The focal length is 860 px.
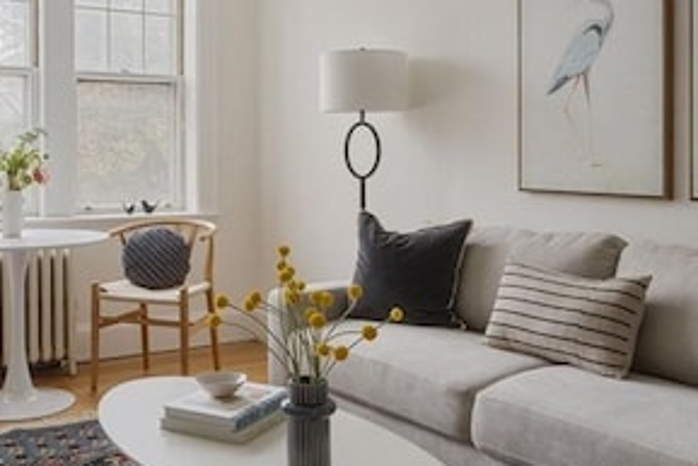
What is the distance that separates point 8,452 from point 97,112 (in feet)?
7.09

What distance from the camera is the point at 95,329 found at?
4.08m

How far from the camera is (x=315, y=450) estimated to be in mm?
1975

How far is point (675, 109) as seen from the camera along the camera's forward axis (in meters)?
3.22

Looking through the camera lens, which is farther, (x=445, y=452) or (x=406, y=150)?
(x=406, y=150)

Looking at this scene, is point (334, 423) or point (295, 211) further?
point (295, 211)

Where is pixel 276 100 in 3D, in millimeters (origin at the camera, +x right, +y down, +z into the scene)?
(-445, -811, 5146)

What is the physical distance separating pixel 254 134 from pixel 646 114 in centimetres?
262

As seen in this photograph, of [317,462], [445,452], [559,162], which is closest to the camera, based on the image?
[317,462]

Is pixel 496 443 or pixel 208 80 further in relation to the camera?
pixel 208 80

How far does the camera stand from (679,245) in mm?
3232

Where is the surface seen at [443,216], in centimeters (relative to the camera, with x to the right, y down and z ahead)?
(43, -9, 417)

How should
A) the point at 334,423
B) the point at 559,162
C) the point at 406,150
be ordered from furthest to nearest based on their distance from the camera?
the point at 406,150, the point at 559,162, the point at 334,423

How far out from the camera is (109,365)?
181 inches

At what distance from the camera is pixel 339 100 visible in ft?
13.1

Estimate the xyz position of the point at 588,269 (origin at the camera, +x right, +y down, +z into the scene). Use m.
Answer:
(0.83, 0.12, 3.20)

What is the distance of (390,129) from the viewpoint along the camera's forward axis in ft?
14.5

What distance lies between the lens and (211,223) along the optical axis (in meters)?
5.04

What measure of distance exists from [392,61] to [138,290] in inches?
66.1

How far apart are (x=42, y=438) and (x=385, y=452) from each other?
6.02 feet

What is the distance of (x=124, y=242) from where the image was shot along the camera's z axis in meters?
4.45

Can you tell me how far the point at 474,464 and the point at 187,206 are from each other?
2832mm

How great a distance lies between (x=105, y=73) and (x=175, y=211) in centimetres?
92
